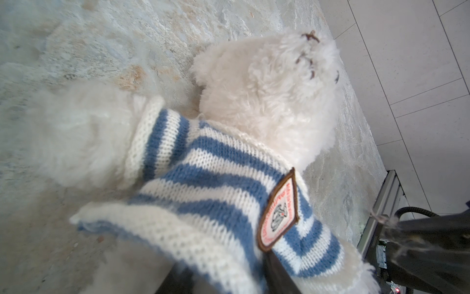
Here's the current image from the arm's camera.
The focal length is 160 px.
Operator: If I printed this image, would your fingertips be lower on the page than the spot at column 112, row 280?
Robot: no
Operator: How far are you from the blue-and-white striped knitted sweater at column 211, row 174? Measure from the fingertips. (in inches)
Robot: about 1.9 inches
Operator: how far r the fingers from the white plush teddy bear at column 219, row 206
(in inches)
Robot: about 1.8 inches
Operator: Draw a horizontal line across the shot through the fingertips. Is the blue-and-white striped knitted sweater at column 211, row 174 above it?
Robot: yes
